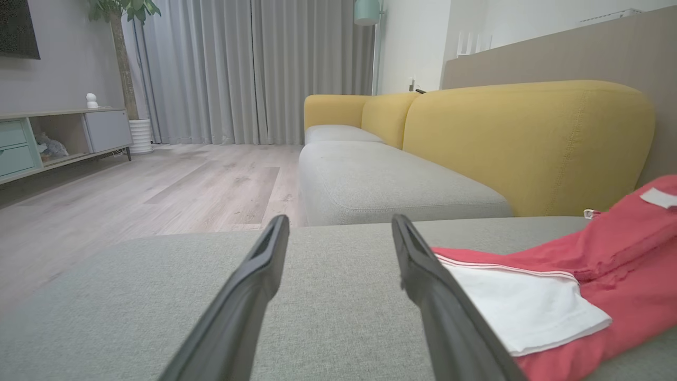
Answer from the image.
> Work out how far the low cabinet @ (x=63, y=137) is from the camera's viewpoint. [meters]
Its depth is about 1.90 m.
> Work out how far the spot at pixel (x=269, y=39) is from the camera's viewpoint. [meters]
Its depth is about 3.18 m.
> Work out how far the yellow backrest @ (x=529, y=142) is from the camera's viewpoint. [meters]
Its depth is about 0.73 m.
> Work out how far the spot at pixel (x=157, y=34) is from the camera's viewpoint. [meters]
Its depth is about 3.00 m.
> Work out how far the spot at pixel (x=317, y=78) is from the camera's viewpoint. [meters]
Its depth is about 3.41 m.
